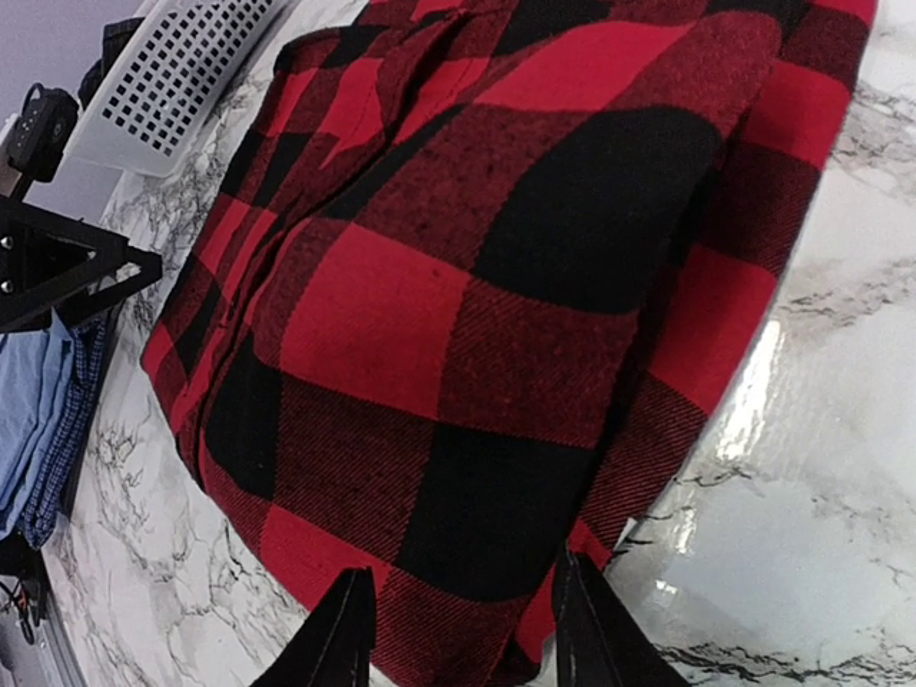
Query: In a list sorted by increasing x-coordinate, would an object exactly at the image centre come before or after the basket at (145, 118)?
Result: After
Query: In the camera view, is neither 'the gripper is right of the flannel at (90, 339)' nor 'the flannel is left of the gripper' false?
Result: Yes
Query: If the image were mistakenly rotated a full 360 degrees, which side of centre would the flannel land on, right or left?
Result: Left
